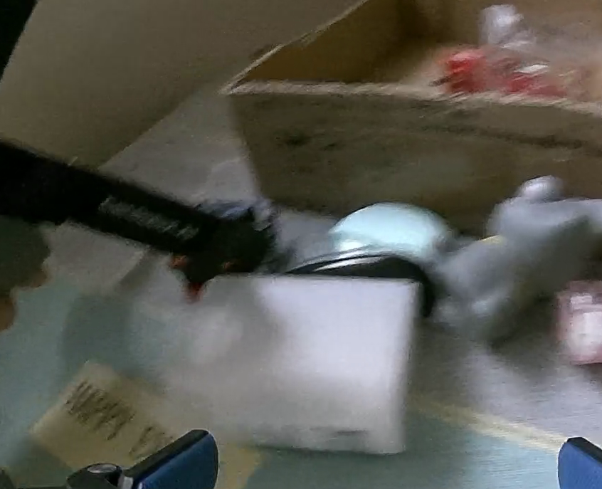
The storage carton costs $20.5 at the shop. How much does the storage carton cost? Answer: $20.5
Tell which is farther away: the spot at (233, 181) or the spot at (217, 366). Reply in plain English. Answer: The spot at (233, 181) is the farther one.
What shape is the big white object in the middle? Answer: It looks roughly rectangular, like a flat box or block.
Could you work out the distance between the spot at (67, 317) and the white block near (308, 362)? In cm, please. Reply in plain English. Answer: 17.9 cm
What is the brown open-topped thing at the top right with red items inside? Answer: A cardboard box
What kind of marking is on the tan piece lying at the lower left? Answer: It has dark lettering written across it.
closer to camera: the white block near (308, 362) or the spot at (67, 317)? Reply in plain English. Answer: The white block near (308, 362), by the look of it.
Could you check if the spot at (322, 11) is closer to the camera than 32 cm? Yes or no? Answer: no
